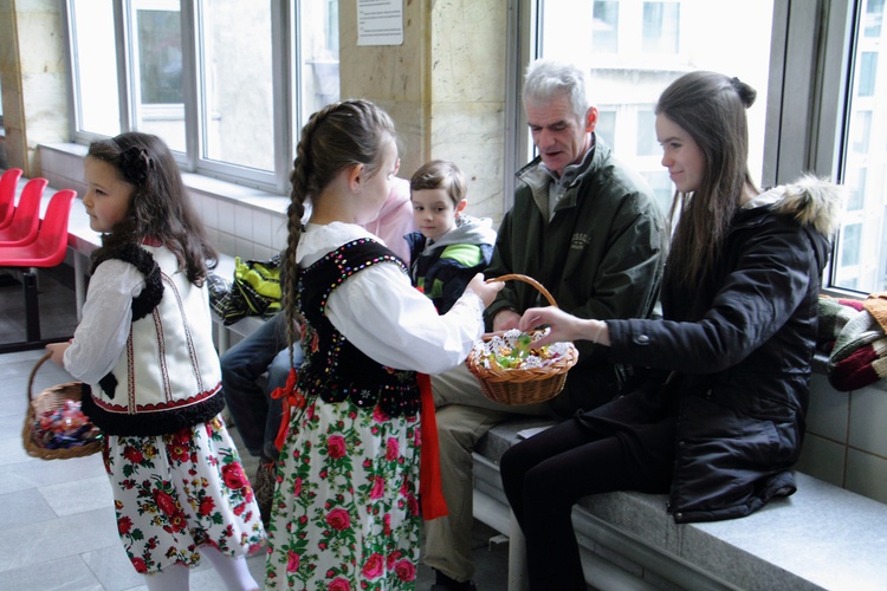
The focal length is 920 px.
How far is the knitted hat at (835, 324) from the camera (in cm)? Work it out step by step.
Edges: (829, 295), (829, 355)
Real size across the line of sight ≈ 16.1 cm
Apparent size = 355 − 295 = 60 px
Depth = focal length × real size / apparent size = 920 × 16.1 / 60 = 246.9 cm
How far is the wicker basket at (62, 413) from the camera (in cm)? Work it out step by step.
Edges: (49, 353), (49, 460)
Real size across the line of sight ≈ 30.1 cm
Apparent size = 460 − 353 = 107 px
Depth = focal length × real size / apparent size = 920 × 30.1 / 107 = 258.8 cm
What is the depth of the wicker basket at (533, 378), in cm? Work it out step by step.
Edges: (520, 274), (520, 406)
Real size across the line of sight ≈ 33.9 cm
Apparent size = 406 − 274 = 132 px
Depth = focal length × real size / apparent size = 920 × 33.9 / 132 = 236.3 cm
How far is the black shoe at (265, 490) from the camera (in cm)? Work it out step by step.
Edges: (274, 462), (265, 528)
Real size across the line of sight ≈ 24.5 cm
Apparent size = √((274 − 265)² + (528 − 462)²) = 67 px
Depth = focal length × real size / apparent size = 920 × 24.5 / 67 = 336.4 cm
